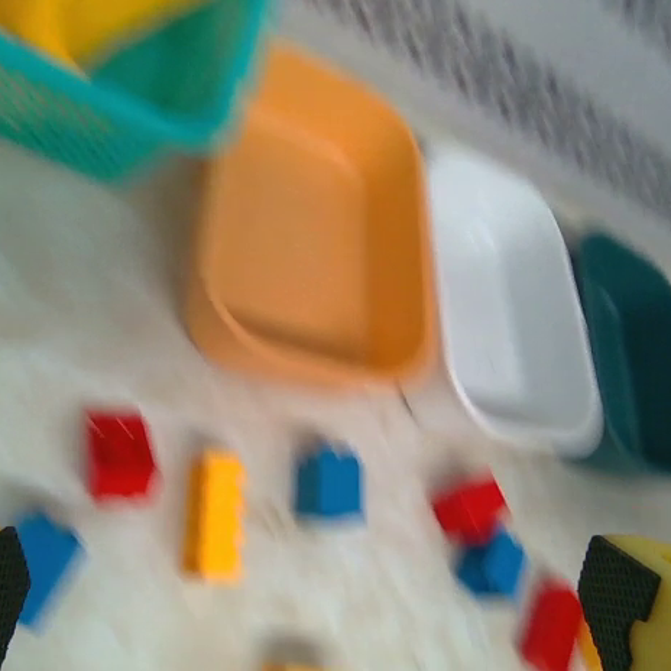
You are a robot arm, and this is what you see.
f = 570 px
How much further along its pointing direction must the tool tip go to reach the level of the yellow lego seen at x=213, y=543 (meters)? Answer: 0.149 meters in the pointing direction.
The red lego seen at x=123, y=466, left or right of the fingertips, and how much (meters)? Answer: Something like 0.089 meters left.
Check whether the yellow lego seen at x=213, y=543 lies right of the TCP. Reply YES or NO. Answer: NO.
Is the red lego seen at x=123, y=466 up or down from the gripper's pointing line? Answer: For pointing at the red lego seen at x=123, y=466, the required vertical shift in gripper coordinates is down.
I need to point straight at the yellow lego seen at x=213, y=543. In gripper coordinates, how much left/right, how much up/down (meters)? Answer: Move the gripper 0.045 meters left and 0.143 meters down.
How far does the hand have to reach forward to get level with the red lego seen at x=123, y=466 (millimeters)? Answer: 159 millimeters.
